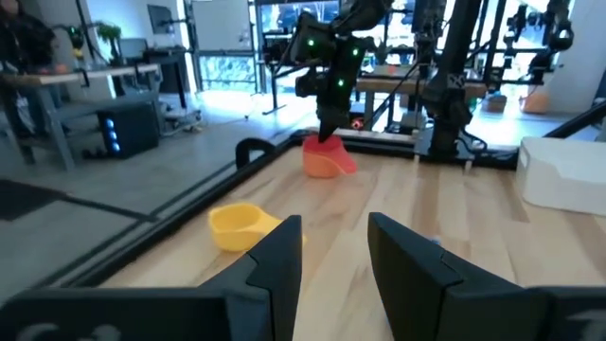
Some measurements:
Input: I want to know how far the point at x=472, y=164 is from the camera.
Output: Approximately 690 millimetres.
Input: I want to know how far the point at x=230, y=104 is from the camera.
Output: Approximately 5414 millimetres.
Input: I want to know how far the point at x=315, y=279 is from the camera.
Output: Approximately 368 millimetres.
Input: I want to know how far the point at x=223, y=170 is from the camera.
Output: Approximately 3155 millimetres.
